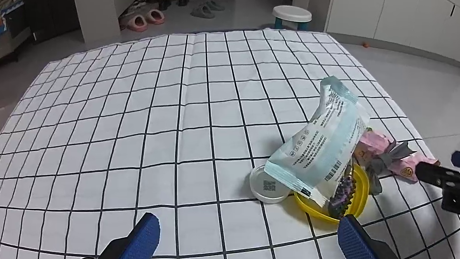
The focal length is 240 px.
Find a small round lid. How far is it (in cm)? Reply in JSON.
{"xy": [267, 189], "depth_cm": 21.1}
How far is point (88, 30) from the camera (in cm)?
138.7
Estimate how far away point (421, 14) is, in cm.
126.8
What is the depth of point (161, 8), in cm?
185.9
